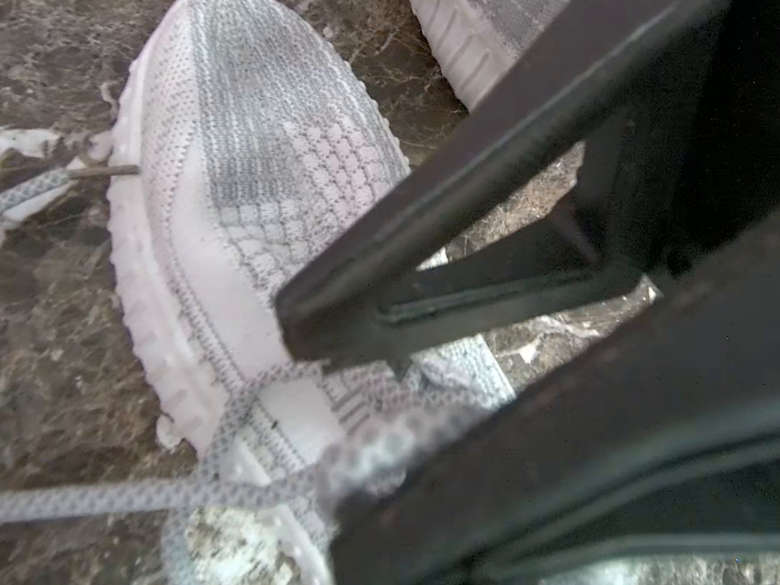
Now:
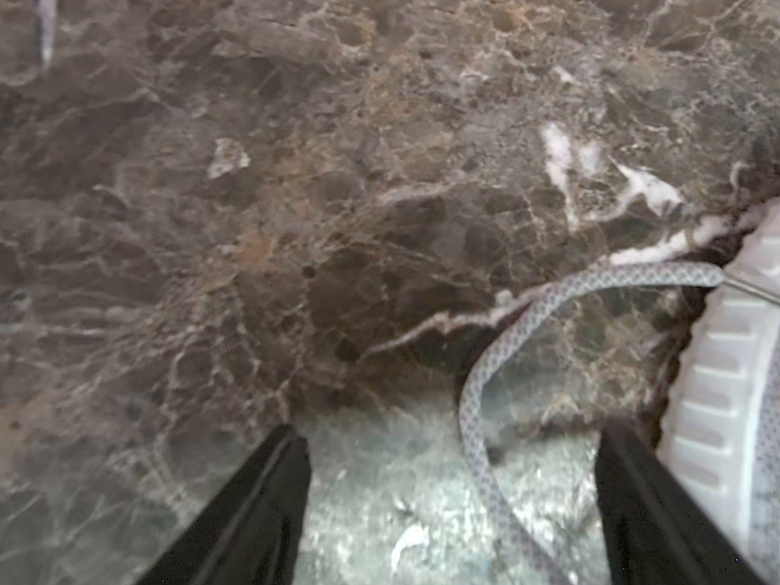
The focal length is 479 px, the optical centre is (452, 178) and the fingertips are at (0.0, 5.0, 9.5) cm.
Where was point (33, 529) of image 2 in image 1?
out of view
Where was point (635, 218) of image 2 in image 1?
[15, 170]
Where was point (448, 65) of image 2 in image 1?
out of view
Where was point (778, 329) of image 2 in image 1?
[141, 189]
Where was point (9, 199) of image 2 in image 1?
out of view
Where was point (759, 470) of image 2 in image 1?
[172, 298]
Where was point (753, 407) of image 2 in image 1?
[147, 257]
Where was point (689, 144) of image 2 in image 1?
[42, 89]
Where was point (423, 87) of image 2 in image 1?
out of view
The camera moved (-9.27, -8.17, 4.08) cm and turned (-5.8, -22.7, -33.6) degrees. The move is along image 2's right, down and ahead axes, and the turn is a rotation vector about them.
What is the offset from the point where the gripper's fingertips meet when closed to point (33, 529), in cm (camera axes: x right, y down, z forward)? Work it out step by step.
Match in image 1: out of view, so can't triangulate
Estimated depth: about 10.7 cm
Right of the camera: about -9.4 cm
Down from the camera: about 7.4 cm
Offset = (right, down, depth) - fingertips = (-9.4, 7.4, 10.7) - (0.0, 5.0, 9.5) = (-9.4, 2.4, 1.2) cm
Between the fingers? no
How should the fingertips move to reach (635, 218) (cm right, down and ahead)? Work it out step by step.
Match in image 1: (15, 170)
Lens distortion: small
Corrected for the turn = (15, 170) rotated by (5.8, 22.7, 33.6) degrees = (337, -19)
Parallax in x = 337 - 635 = -298 px
Pixels from centre = 337 - 452 = -115 px
Depth = (focal length * move right - pixels from centre * move ahead) / parallax = (479 * (-9.27) - (-115) * 4.08) / (-298) = (-4440.33 - (-469.2)) / (-298) = -3971.13 / (-298) = 13.3 cm
Right of the camera = (x - centre x) * depth / focal length = (635 - 452) * 13.3 / 479 = 5.1 cm
Down from the camera = (y - centre y) * depth / focal length = (218 - 178) * 13.3 / 479 = 1.1 cm
Offset = (right, down, depth) - fingertips = (5.1, 1.1, 13.3) - (0.0, 5.0, 9.5) = (5.1, -3.9, 3.8) cm
Between the fingers? no
